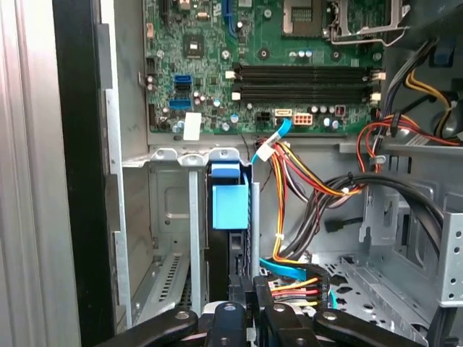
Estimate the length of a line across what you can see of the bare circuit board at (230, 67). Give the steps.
Physical size ≈ 23.9 cm
Opposite edges: (146, 67), (380, 67)
Size in pixels = 380 − 146 = 234 px
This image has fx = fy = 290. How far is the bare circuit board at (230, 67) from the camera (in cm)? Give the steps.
Distance from the camera = focal length × physical size ÷ size in pixels = 290 × 23.9 ÷ 234 = 29.6 cm
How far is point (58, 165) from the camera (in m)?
0.32
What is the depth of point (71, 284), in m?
0.34
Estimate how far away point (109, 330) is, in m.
0.16
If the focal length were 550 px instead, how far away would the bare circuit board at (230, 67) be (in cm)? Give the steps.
Distance from the camera = focal length × physical size ÷ size in pixels = 550 × 23.9 ÷ 234 = 56.2 cm
